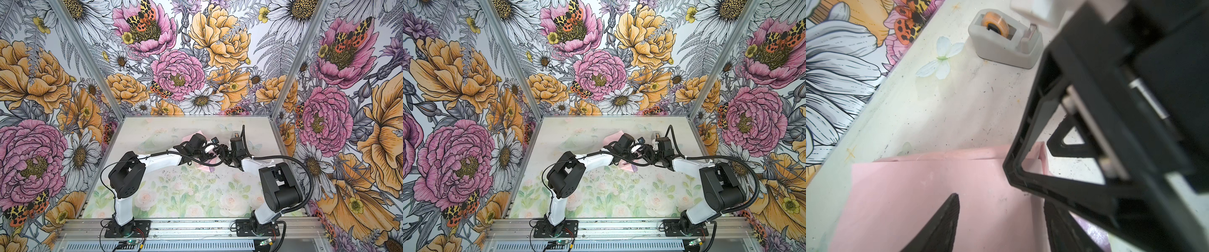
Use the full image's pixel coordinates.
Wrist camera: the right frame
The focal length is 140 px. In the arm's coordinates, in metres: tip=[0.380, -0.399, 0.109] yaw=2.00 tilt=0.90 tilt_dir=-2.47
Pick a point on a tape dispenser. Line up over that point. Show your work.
Tape dispenser: pixel (1002, 47)
Where the gripper would land: (1022, 195)
Offset right in the image ≈ -0.014 m
Offset up in the image ≈ 0.196 m
Image right, in the arm's axes = (cos(yaw), sin(yaw)) = (cos(2.00), sin(2.00)) = (-0.416, 0.909)
Image up, in the arm's axes = (-sin(yaw), cos(yaw)) = (-0.909, -0.416)
Move = offset right · image right + offset up · image up = -0.014 · (-0.416, 0.909) + 0.196 · (-0.909, -0.416) = (-0.172, -0.094) m
Target = tip + move = (0.380, -0.399) + (-0.172, -0.094) = (0.208, -0.493) m
Distance to move = √((-0.172)² + (-0.094)²) = 0.196 m
Lined up to begin with (within 0.02 m)? 0.196 ≥ 0.02, so no
